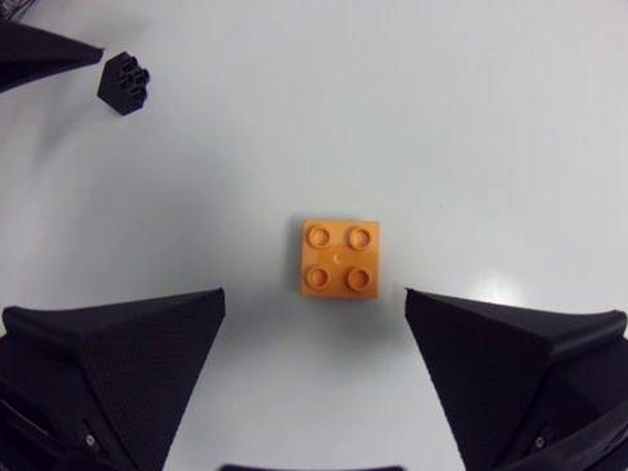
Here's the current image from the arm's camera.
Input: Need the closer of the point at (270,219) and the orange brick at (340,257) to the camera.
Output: The orange brick at (340,257) sits closer.
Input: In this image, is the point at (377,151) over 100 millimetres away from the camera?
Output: yes
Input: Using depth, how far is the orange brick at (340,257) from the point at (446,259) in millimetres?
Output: My estimate is 55 millimetres.
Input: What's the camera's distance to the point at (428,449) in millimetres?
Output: It's about 120 millimetres away.
